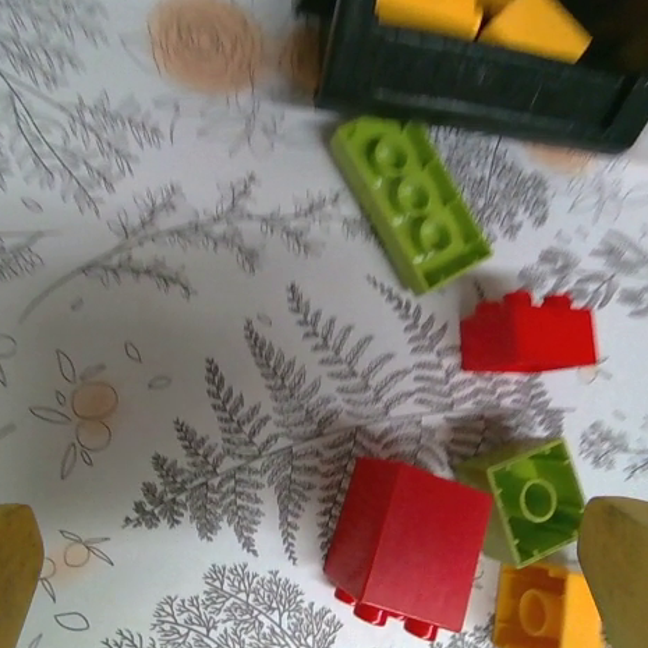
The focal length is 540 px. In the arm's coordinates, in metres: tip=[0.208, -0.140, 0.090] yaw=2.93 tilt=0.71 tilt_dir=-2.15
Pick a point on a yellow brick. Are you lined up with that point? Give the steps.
Yellow brick: pixel (534, 25)
Spot straight below the gripper: (231, 488)
Error right in the image: about 0.097 m
Error up in the image: about 0.156 m
Image right, in the arm's axes = (cos(yaw), sin(yaw)) = (cos(2.93), sin(2.93)) = (-0.978, 0.210)
Image up, in the arm's axes = (-sin(yaw), cos(yaw)) = (-0.210, -0.978)
Move = error right * image right + error up * image up = 0.097 * (-0.978, 0.210) + 0.156 * (-0.210, -0.978) = (-0.128, -0.132) m
New position = tip + move = (0.208, -0.140) + (-0.128, -0.132) = (0.080, -0.272) m
Length of the move = sqrt((-0.128)^2 + (-0.132)^2) = 0.184 m
Lined up (within 0.02 m)? 0.184 >= 0.02, so no
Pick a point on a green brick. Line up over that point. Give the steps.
Green brick: pixel (400, 183)
Spot straight below the gripper: (231, 488)
Error right in the image: about 0.055 m
Error up in the image: about 0.102 m
Image right, in the arm's axes = (cos(yaw), sin(yaw)) = (cos(2.93), sin(2.93)) = (-0.978, 0.210)
Image up, in the arm's axes = (-sin(yaw), cos(yaw)) = (-0.210, -0.978)
Move = error right * image right + error up * image up = 0.055 * (-0.978, 0.210) + 0.102 * (-0.210, -0.978) = (-0.075, -0.088) m
New position = tip + move = (0.208, -0.140) + (-0.075, -0.088) = (0.133, -0.228) m
Length of the move = sqrt((-0.075)^2 + (-0.088)^2) = 0.116 m
Lined up before the move (within 0.02 m)? 0.116 >= 0.02, so no
